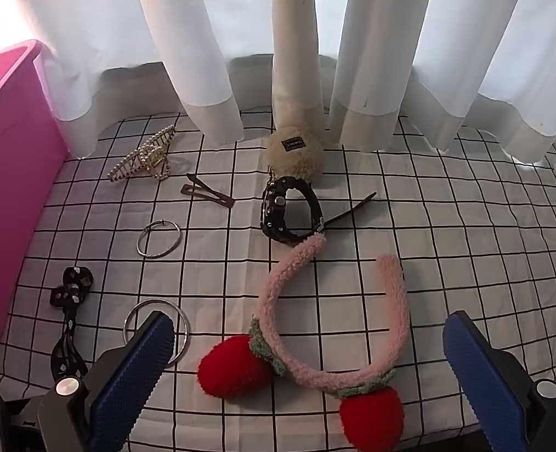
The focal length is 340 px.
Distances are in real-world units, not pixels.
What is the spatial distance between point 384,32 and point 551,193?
378 mm

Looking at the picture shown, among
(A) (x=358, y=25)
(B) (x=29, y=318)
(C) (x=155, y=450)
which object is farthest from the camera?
(B) (x=29, y=318)

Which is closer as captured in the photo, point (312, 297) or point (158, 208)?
point (312, 297)

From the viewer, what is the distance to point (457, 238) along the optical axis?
1.199 ft

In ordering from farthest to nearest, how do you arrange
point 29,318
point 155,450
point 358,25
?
point 29,318, point 358,25, point 155,450

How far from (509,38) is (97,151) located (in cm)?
60.1

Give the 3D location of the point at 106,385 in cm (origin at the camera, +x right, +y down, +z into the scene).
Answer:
(-4.5, 4.0, 7.2)

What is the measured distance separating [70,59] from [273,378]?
0.427 meters

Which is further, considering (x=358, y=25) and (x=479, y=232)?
(x=479, y=232)

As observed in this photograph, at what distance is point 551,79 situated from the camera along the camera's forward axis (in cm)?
31.5

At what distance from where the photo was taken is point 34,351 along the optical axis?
0.968 feet

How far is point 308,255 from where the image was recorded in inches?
13.16

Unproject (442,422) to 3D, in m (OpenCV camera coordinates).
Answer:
(0.157, 0.194, 0.261)

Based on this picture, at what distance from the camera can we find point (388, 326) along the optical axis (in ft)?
1.040

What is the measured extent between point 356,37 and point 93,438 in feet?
1.175

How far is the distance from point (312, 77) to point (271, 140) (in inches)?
3.64

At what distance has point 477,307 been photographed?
1.056ft

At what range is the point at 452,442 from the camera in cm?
70.3

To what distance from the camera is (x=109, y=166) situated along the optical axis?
0.423 m

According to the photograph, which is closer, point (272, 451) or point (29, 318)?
point (272, 451)

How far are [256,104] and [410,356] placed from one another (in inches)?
15.33

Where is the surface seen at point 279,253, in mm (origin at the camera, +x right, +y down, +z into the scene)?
(2, 29, 359)

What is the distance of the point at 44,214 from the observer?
1.267 ft
